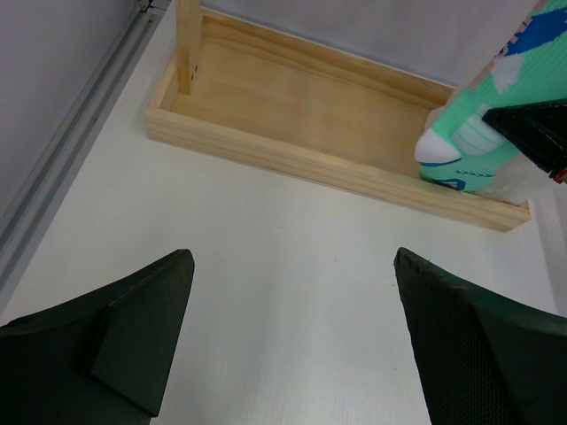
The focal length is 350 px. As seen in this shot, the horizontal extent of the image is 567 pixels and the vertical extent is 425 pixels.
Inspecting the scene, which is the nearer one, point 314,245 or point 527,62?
point 527,62

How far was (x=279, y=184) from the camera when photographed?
0.495 metres

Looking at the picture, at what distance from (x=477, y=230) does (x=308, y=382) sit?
35.4 cm

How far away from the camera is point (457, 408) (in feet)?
0.298

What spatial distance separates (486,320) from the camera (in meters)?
0.076

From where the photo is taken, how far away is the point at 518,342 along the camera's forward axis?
0.065 metres

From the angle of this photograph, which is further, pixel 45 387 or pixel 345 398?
pixel 345 398

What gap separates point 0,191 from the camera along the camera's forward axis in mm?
421

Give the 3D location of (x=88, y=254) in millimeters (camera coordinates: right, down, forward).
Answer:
(-230, 48, 394)

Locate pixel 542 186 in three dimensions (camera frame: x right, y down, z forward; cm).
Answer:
(34.8, -3.6, 46.7)

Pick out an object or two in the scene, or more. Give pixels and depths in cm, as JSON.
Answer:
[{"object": "wooden tray", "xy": [292, 159], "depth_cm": 47.1}]

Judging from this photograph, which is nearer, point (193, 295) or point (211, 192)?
point (193, 295)

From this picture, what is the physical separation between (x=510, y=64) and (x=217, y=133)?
0.327m

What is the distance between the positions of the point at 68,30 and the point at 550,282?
794 millimetres

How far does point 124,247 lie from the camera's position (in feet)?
1.335

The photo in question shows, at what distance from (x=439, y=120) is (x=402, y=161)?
0.179 metres

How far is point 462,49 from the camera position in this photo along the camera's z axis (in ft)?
2.148

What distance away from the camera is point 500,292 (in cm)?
49.7
